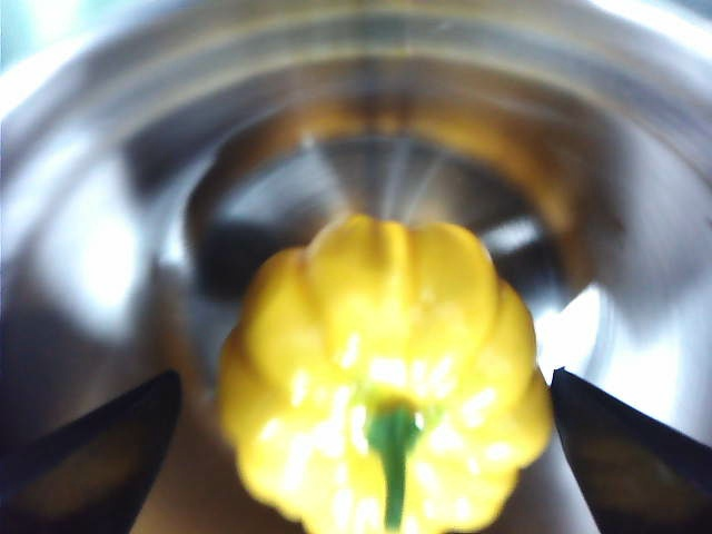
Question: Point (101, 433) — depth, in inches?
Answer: Around 3.6 inches.

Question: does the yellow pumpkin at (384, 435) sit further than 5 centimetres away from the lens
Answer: yes

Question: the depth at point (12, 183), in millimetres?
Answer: Roughly 118 millimetres from the viewpoint.

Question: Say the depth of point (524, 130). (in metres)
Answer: 0.143 metres.

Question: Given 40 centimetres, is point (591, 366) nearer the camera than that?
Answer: yes

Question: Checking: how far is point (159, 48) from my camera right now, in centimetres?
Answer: It's roughly 11.7 centimetres from the lens.

